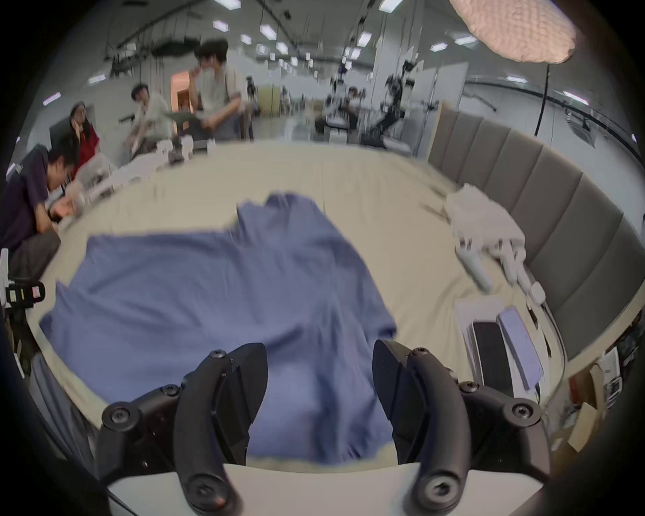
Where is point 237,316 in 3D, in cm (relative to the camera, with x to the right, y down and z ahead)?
(-10.8, 7.5, 22.3)

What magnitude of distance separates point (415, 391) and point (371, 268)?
9.85 inches

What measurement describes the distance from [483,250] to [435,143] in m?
0.75

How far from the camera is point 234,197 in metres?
0.42

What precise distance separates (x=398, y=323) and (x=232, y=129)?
1517mm

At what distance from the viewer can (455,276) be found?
310 millimetres

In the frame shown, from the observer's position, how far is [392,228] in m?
0.39

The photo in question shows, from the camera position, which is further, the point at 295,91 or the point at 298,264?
the point at 295,91

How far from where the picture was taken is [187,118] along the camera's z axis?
2.558 ft

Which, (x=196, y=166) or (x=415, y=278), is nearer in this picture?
(x=415, y=278)

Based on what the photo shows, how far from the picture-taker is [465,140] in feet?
1.89

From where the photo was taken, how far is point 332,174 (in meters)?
0.56

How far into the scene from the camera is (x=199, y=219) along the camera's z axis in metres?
0.35

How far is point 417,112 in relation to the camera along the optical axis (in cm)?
258.1

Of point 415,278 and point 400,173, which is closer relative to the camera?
point 415,278

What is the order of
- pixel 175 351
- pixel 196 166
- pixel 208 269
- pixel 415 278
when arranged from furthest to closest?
pixel 196 166 → pixel 415 278 → pixel 208 269 → pixel 175 351

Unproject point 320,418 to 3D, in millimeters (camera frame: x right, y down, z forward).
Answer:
(-2, 161, 150)

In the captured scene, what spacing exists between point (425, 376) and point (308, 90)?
7.22 m

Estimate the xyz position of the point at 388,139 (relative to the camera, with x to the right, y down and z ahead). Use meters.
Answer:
(0.876, -1.576, 2.152)

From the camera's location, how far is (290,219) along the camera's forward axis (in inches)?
14.39

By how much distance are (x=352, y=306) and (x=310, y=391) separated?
12.0cm

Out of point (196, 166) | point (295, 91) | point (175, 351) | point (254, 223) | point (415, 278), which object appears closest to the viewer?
point (175, 351)

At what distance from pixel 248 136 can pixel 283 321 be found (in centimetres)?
168.3
